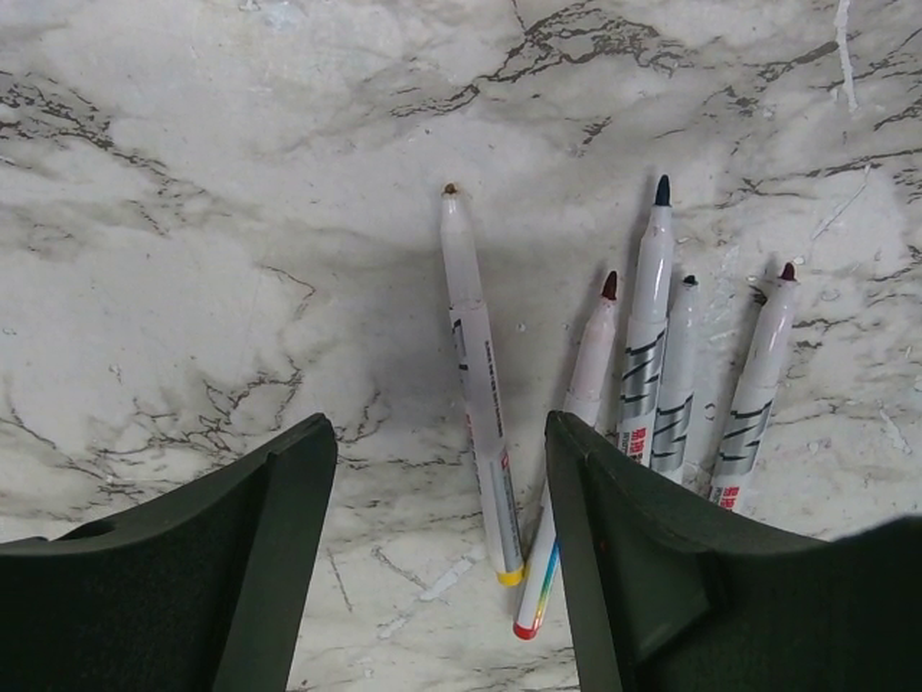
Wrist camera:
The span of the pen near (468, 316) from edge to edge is 1.0cm.
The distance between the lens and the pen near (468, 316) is 15.5cm.
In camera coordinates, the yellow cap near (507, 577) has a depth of 19.0cm.
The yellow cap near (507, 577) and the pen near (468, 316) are 9.4cm apart.
